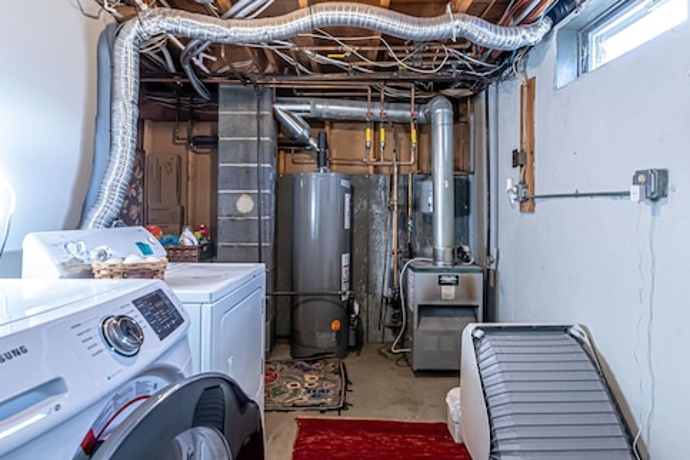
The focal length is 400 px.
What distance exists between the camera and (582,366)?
72.0 inches

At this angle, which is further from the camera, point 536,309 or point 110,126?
point 536,309

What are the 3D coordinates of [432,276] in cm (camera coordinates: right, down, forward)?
(65, 34, 300)

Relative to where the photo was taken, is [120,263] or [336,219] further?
[336,219]

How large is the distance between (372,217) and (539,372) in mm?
2224

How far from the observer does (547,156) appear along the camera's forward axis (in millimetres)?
2311

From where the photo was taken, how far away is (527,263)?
8.50 ft

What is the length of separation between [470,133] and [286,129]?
1.70 metres

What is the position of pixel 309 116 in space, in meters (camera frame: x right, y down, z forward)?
(-0.32, -1.02, 3.48)

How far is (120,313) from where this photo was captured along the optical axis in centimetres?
85

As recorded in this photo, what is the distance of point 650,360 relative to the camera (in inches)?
62.6

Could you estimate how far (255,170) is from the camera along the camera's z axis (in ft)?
10.7

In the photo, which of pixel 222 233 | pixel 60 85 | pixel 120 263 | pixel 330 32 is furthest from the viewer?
pixel 222 233

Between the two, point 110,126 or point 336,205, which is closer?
point 110,126

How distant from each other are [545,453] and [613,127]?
4.59 feet

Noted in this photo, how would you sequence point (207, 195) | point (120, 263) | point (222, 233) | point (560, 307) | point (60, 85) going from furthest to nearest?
point (207, 195), point (222, 233), point (560, 307), point (60, 85), point (120, 263)

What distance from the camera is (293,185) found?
11.7ft

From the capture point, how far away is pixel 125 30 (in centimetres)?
200

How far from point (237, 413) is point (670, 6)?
2.18m

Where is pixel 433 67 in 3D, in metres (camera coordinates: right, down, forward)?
(0.67, -1.24, 2.95)

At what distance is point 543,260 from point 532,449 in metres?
1.13

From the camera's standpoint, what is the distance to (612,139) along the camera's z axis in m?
1.77

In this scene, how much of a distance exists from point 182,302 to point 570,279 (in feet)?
6.25
